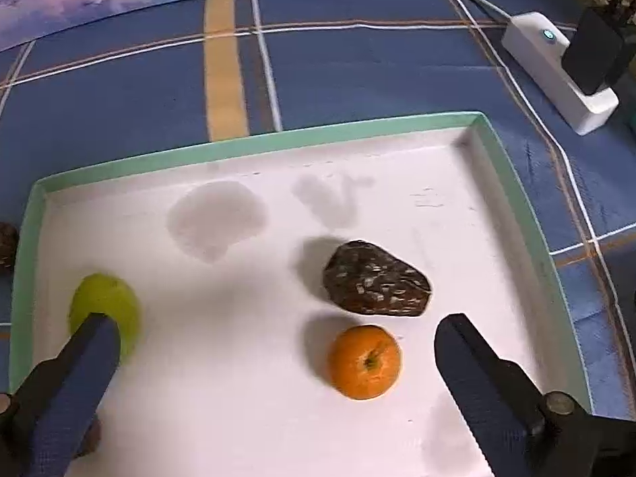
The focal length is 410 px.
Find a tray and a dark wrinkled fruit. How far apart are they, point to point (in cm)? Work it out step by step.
Tray: at (233, 469), depth ≈ 17.2 cm
Dark wrinkled fruit: at (364, 280), depth ≈ 18.5 cm
Offset across the image ≈ 11.3 cm
Depth offset = 18.5 - 17.2 = 1.3 cm
Straight-line distance = √(offset across the image² + depth offset²) = √(11.3² + 1.3²) = 11.4 cm
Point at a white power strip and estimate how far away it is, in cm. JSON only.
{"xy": [532, 40], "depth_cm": 27.5}
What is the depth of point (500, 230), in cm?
22.2
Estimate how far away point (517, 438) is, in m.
0.06
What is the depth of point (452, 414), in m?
0.18
